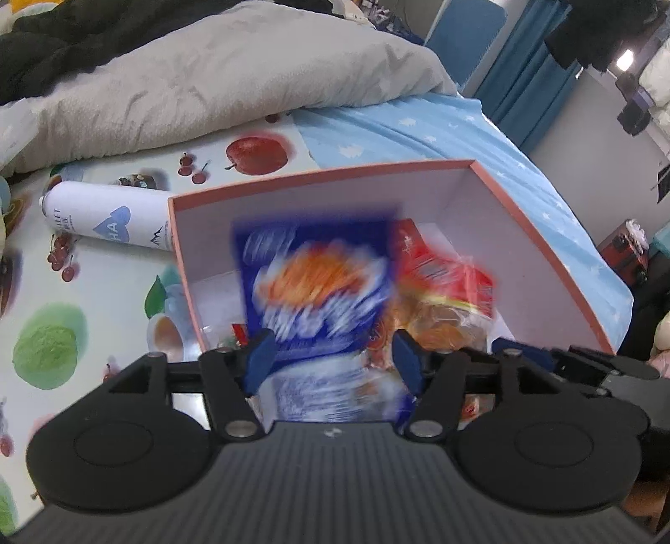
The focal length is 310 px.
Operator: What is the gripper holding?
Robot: A blue packet
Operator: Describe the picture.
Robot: A black two-fingered gripper holds a blue packet over an open box of packaged items, with a can and rumpled bedding nearby.
Operator: Give me the depth of the white spray can at pixel 104,218. Report lengths in inches.
Robot: The camera sees the white spray can at pixel 104,218 at a depth of 9.7in.
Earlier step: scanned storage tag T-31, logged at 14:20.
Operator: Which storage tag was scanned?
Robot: Tag T-31
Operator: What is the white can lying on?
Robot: The white can is lying on the fruit-print cloth.
